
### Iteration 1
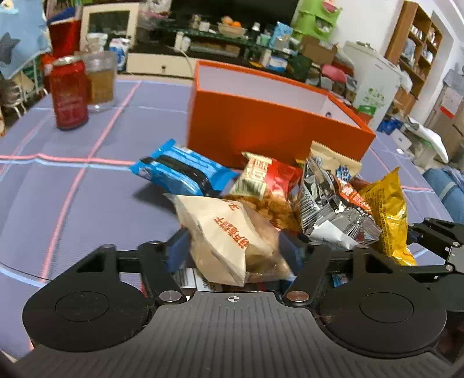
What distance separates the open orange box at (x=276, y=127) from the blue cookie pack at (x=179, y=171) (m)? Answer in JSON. {"estimate_m": 0.134}

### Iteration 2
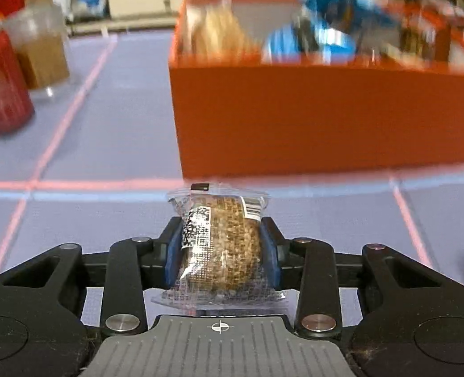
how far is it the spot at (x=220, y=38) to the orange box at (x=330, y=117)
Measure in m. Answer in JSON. {"estimate_m": 0.097}
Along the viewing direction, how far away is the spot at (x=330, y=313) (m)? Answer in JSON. {"estimate_m": 0.070}
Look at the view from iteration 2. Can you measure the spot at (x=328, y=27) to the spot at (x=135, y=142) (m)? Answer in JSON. {"estimate_m": 0.195}

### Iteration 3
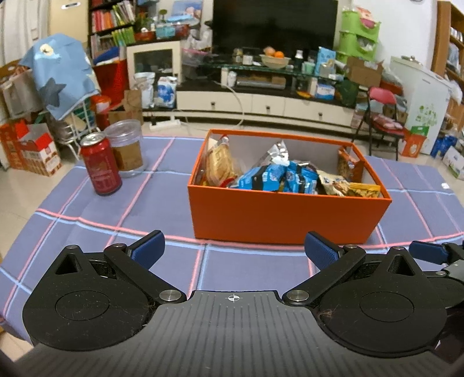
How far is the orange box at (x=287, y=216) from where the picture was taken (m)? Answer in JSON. {"estimate_m": 0.276}
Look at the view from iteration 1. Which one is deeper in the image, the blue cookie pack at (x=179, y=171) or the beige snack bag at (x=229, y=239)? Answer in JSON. {"estimate": "blue cookie pack"}
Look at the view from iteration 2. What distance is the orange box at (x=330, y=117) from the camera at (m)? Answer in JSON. {"estimate_m": 0.225}
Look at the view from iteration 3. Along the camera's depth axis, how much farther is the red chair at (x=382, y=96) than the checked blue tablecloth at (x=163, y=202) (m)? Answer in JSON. {"estimate_m": 0.861}
